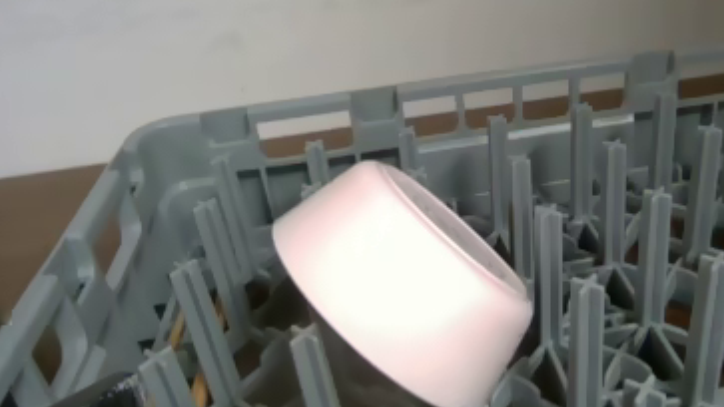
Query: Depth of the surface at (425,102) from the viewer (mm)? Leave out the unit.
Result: 455
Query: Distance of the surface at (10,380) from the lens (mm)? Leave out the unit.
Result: 252
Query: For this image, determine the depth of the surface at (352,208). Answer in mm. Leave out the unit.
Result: 259
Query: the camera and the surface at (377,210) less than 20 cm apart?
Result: no
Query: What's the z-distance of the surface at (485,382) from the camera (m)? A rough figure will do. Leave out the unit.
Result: 0.26
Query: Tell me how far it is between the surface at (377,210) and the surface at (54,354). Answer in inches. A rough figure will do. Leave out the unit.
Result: 6
